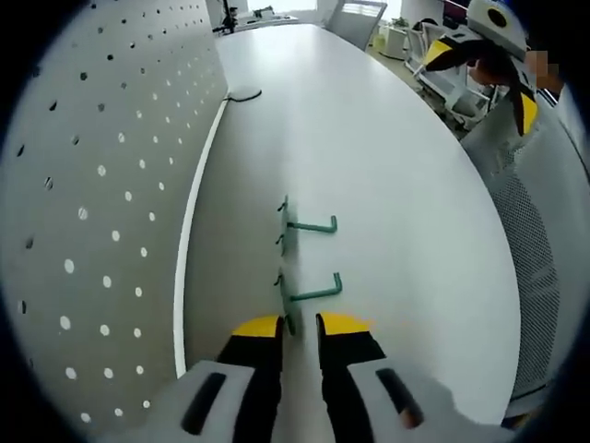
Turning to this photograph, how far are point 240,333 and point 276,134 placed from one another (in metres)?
0.198

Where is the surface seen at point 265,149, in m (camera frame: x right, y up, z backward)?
(-0.034, 0.080, -0.193)

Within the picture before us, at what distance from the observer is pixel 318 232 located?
150 millimetres

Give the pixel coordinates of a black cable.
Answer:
[248,99]

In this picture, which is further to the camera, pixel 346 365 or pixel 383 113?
pixel 383 113

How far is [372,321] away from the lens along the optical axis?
118 millimetres

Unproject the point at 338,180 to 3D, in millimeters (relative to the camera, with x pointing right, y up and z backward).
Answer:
(37, 41, -171)

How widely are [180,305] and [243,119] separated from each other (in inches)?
8.94

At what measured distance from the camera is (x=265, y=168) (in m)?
0.181

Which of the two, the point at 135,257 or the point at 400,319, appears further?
the point at 400,319

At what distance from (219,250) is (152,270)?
5.8cm

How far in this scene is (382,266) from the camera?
135 millimetres

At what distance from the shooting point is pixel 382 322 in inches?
4.61

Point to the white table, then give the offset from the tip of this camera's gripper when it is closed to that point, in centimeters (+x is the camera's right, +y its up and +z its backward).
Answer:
(396, 185), offset (9.8, 9.0, -4.3)

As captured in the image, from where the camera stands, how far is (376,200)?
0.160 metres

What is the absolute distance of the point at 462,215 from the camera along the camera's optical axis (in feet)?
0.491

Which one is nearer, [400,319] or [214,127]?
[400,319]

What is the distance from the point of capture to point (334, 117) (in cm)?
21.6

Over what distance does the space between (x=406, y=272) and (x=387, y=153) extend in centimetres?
12.7
